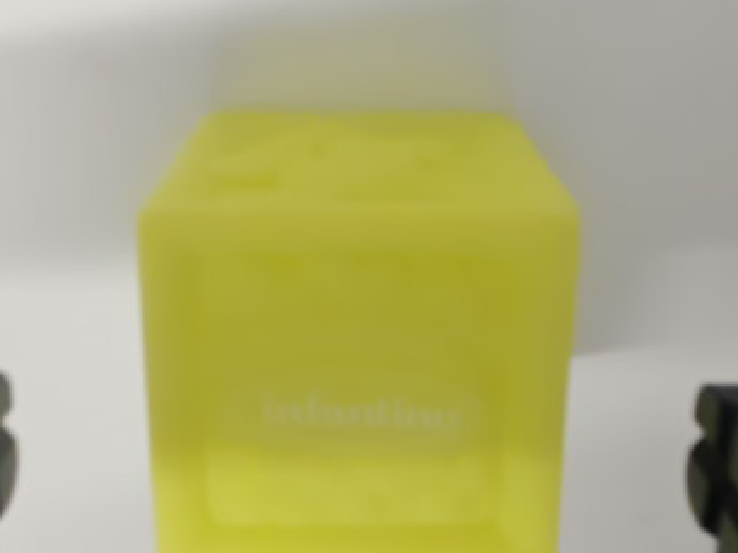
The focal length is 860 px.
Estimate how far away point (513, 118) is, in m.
0.156
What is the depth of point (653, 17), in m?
0.152
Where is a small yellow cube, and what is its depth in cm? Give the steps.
Location: (359, 273)
Edge pixels: (146, 345), (569, 345)
Size in the image = 569 - 146 = 423 px
Real size: about 5.8 cm
Distance from the camera = focal length * real size / size in the image = 860 * 5.8 / 423 = 11.8 cm
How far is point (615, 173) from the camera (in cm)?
16.0
